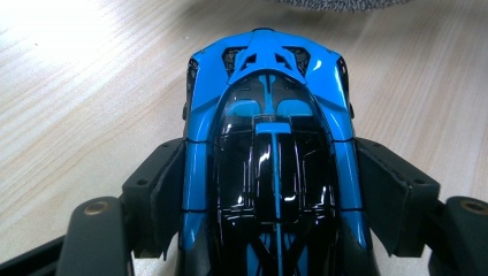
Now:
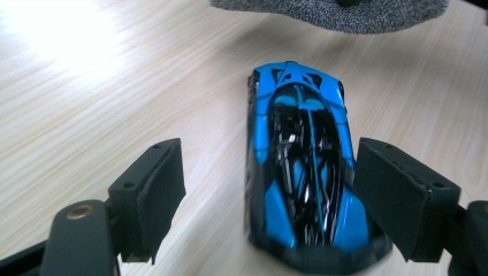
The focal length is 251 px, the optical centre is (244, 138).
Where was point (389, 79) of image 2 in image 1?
[411, 56]
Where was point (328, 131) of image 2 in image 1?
[308, 172]
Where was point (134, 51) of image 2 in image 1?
[38, 51]
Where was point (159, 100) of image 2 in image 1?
[66, 124]
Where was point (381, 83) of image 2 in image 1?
[399, 62]
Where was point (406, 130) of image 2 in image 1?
[441, 134]
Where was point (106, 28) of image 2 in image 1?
[1, 20]
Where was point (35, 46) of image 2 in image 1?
out of view
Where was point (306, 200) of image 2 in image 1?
out of view
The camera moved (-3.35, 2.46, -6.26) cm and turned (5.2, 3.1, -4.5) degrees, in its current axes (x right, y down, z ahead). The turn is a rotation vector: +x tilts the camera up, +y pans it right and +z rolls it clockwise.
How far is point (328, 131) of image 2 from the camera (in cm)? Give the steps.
Same point in image 1: (308, 172)
Lens distortion: small
Without the rotation = (308, 172) rotated by (-5.2, -3.1, 4.5) degrees = (291, 199)
Shift in y = 199 - 131 = 68 px
Pixels from centre = 199 - 138 = 61 px
Depth = (focal length * move down - pixels from centre * move ahead) / shift = (251 * 2.46 - 61 * (-6.26)) / 68 = (617.46 - (-381.86)) / 68 = 999.32 / 68 = 14.7 cm
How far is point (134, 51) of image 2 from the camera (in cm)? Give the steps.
Same point in image 1: (38, 51)
Lens distortion: small
Without the rotation = (38, 51) rotated by (-5.2, -3.1, 4.5) degrees = (28, 56)
Shift in x = 28 - 134 = -106 px
Pixels from centre = 28 - 244 = -216 px
Depth = (focal length * move right - pixels from centre * move ahead) / shift = (251 * (-3.35) - (-216) * (-6.26)) / (-106) = (-840.85 - 1352.16) / (-106) = -2193.01 / (-106) = 20.7 cm
